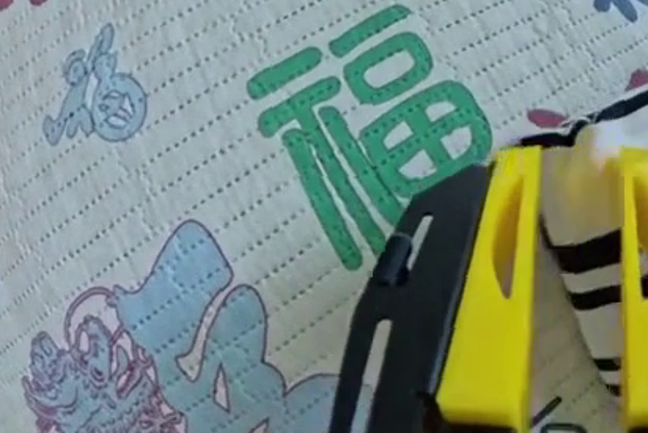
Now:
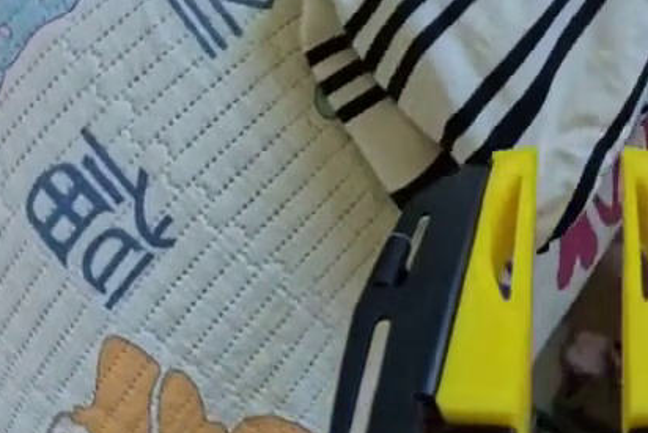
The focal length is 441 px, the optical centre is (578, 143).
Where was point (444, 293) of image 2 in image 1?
on the gripper
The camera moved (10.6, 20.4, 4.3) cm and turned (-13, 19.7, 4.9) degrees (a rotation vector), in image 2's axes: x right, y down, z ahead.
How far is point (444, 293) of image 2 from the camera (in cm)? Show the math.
In image 1: it moves with the camera, so can't triangulate
Estimated depth ≈ 7.8 cm
